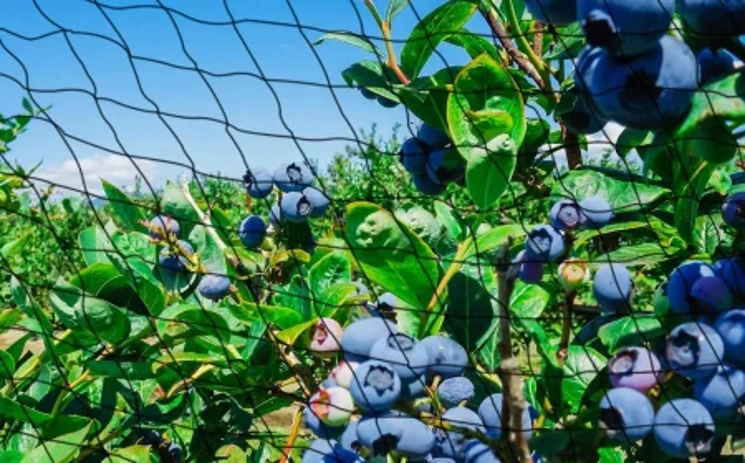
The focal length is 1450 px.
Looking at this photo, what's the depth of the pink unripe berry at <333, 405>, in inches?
18.0 in
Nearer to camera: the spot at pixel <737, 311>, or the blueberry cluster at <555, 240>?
the spot at pixel <737, 311>
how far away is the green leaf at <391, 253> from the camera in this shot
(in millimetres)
485 mm
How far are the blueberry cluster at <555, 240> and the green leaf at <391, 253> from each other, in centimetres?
5.6 cm
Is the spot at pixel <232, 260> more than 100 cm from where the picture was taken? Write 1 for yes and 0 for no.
0
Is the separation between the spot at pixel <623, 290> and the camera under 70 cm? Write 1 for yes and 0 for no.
1
